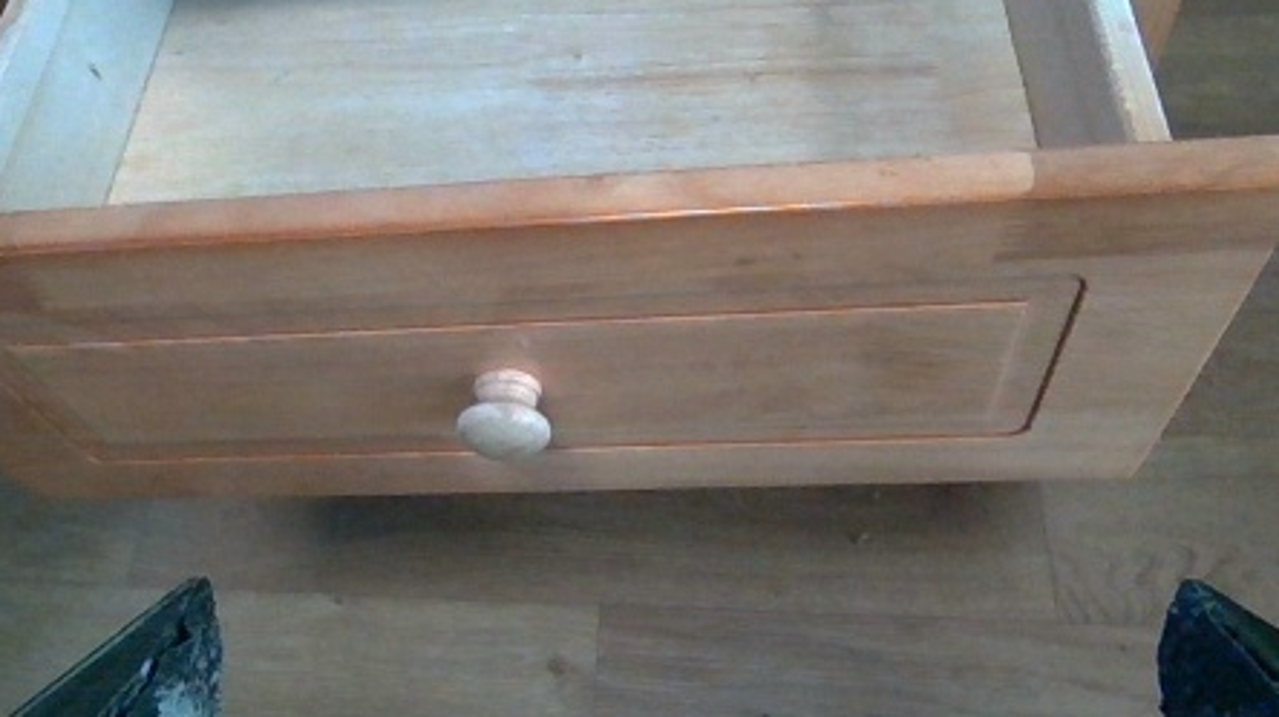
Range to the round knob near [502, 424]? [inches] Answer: 11.8in
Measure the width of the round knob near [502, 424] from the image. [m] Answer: 0.020m
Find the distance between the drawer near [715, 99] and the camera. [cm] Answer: 40.6cm
